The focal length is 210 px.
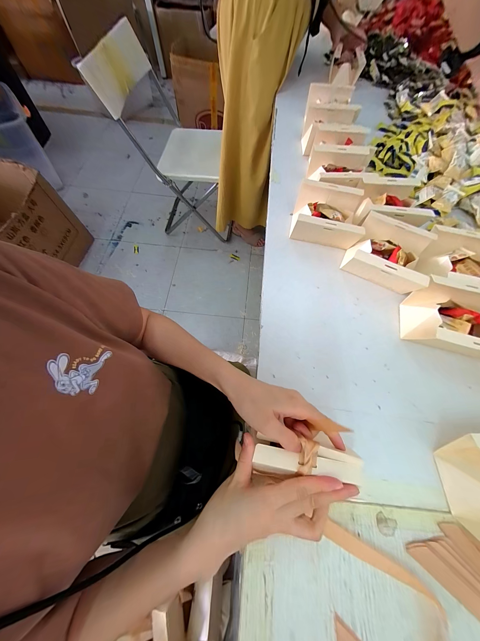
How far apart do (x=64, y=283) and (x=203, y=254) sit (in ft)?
3.75

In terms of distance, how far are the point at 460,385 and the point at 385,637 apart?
339 mm

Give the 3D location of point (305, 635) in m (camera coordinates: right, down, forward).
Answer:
(0.073, 0.353, 0.238)

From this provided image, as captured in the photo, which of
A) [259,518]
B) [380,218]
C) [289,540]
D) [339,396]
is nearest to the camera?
[259,518]

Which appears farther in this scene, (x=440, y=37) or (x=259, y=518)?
(x=440, y=37)

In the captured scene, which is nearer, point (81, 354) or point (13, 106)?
point (81, 354)

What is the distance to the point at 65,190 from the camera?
1378mm

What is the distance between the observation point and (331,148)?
1.606 feet

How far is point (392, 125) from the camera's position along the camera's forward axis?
0.66 meters

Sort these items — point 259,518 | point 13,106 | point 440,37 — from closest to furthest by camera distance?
point 259,518 → point 440,37 → point 13,106

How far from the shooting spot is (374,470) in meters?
0.30

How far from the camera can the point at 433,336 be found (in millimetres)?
321

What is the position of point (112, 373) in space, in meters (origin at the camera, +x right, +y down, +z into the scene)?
(-0.155, 0.065, 0.258)

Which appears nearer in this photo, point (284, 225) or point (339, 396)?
point (339, 396)

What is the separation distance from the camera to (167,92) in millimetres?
1819

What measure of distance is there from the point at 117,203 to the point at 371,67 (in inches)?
55.79

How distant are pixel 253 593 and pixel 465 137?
989 mm

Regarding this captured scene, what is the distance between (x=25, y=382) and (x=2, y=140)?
5.295 ft

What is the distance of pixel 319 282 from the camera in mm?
422

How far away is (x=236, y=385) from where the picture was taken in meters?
0.27

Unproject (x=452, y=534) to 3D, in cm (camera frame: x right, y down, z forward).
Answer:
(27.2, 27.4, 27.2)

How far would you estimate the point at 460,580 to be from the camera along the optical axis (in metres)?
0.26

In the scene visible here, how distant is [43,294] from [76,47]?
2076 millimetres
